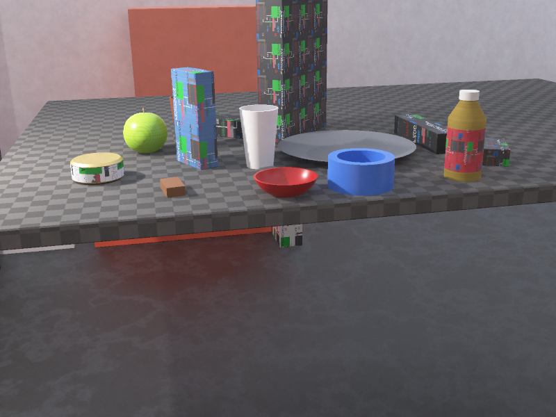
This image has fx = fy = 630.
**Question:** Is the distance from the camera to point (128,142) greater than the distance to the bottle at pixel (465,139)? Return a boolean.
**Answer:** true

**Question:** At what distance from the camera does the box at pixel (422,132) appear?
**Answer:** 123 cm

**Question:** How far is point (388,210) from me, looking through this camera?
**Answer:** 95 cm

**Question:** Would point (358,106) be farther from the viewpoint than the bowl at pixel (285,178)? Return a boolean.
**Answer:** true

